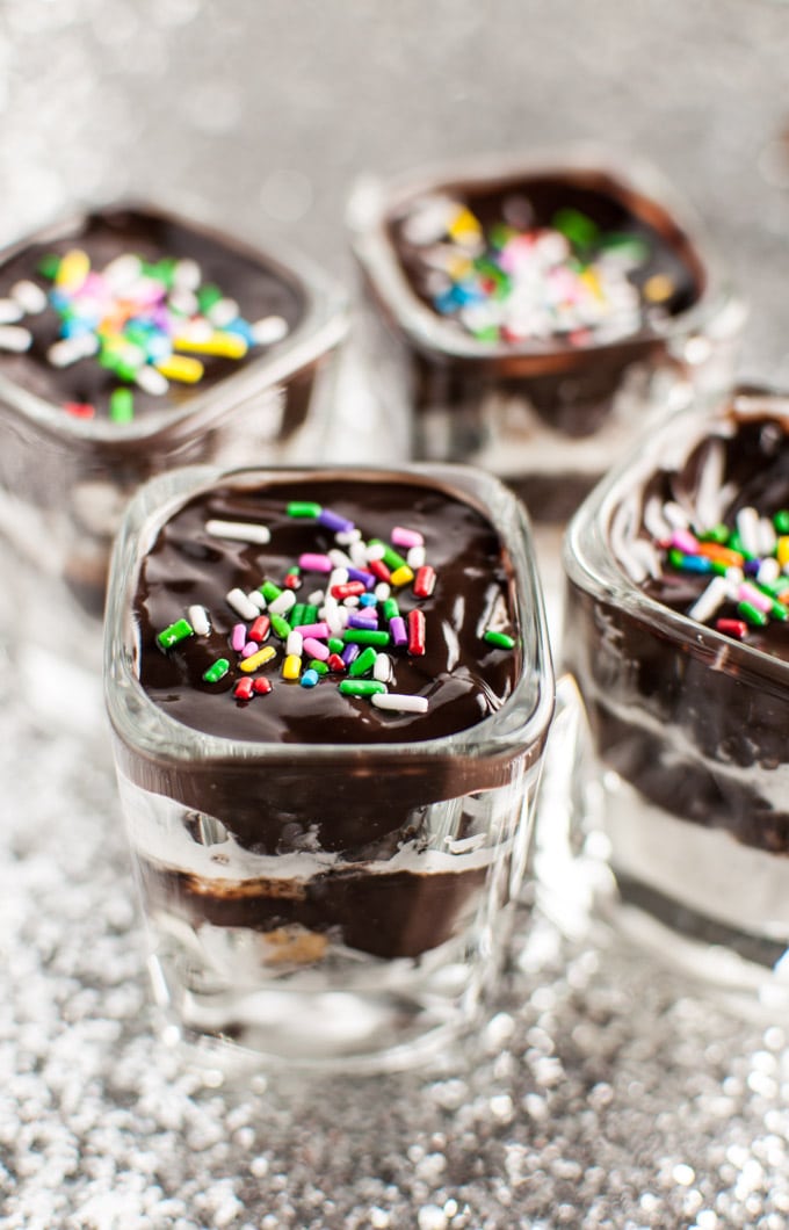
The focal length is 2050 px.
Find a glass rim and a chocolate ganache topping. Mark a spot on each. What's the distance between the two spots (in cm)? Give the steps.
Glass rim: pixel (223, 751), depth: about 22.7 cm
Chocolate ganache topping: pixel (409, 623), depth: about 25.0 cm
Gap across the image: about 2.5 cm
Depth gap = 25.0 - 22.7 = 2.3 cm
Total distance = sqrt(gap across the image^2 + depth gap^2) = sqrt(2.5^2 + 2.3^2) = 3.4 cm
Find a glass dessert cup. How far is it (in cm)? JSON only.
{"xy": [317, 820], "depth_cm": 23.1}
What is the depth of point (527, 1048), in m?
0.27
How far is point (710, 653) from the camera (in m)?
0.24
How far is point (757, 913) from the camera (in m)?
0.27
